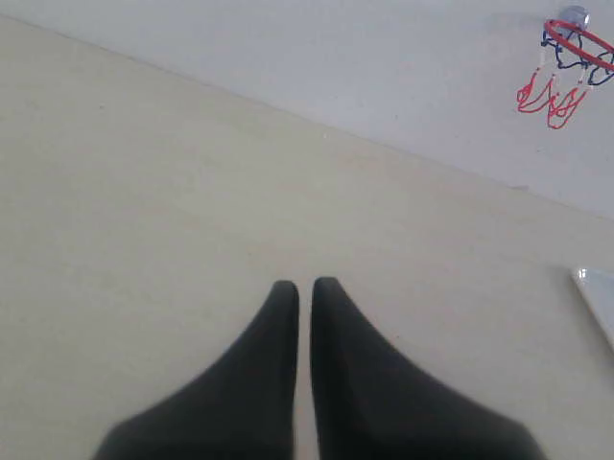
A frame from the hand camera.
What's the camera-distance offset of the spot at (597, 292) beyond the point at (59, 277), in centimeters? -> Approximately 19.4 centimeters.
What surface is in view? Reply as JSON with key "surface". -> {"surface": "plain light beige tabletop"}
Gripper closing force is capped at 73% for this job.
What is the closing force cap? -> 73%
Which one is more in the foreground, the point at (182, 271) or the point at (520, 141)? -> The point at (182, 271) is closer.
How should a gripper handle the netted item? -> Grip it by the rim and keep the fingers clear of the loose net so they don't snag.
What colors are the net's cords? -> The net's cords are a mix of red, white and dark blue.
